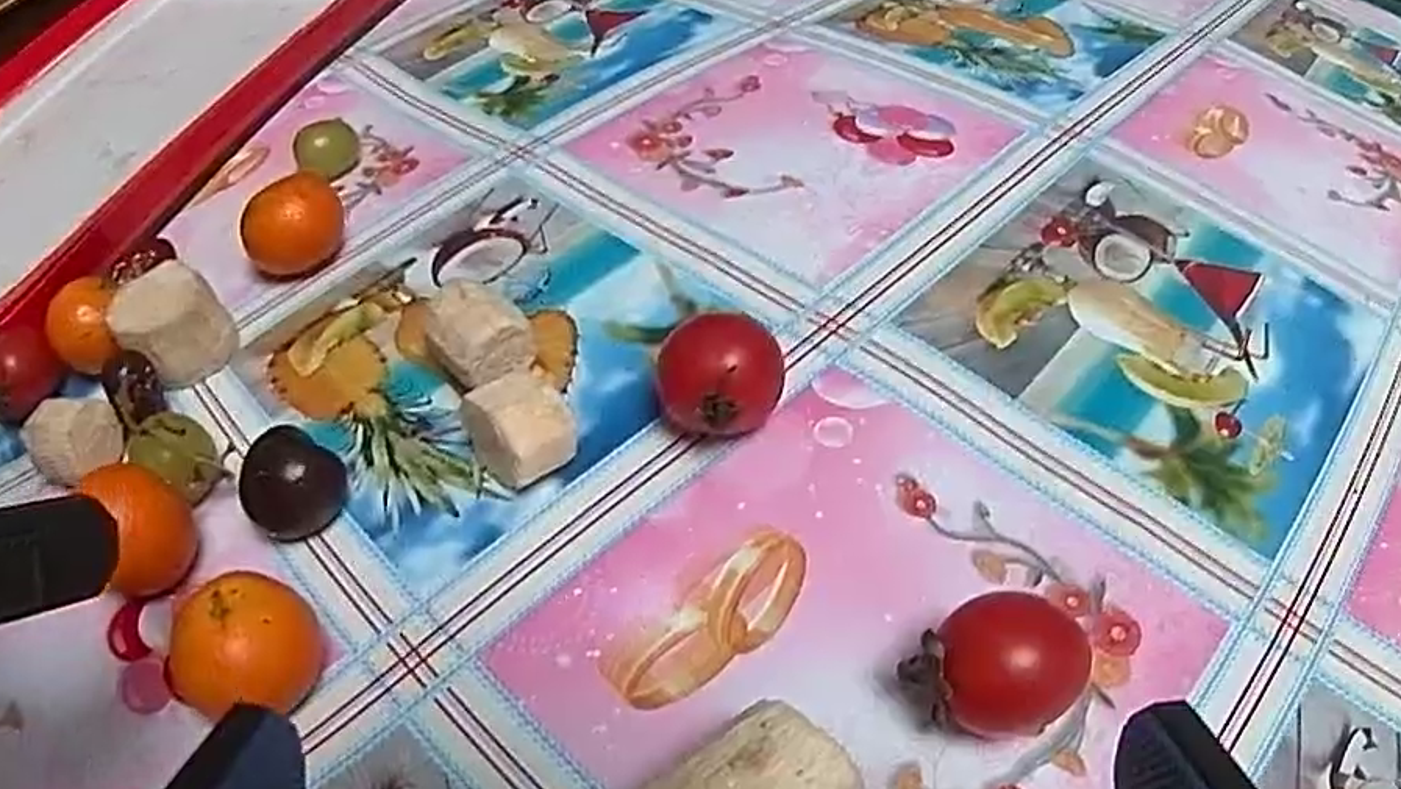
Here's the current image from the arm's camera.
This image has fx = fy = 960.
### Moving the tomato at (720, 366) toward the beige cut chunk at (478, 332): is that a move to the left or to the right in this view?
left

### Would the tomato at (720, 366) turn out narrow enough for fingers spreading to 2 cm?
no

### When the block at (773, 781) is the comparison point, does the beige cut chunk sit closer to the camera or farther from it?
farther

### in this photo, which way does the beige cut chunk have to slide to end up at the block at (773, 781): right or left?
right

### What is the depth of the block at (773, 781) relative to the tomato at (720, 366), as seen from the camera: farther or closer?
closer

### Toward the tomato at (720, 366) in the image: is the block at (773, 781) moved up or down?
up

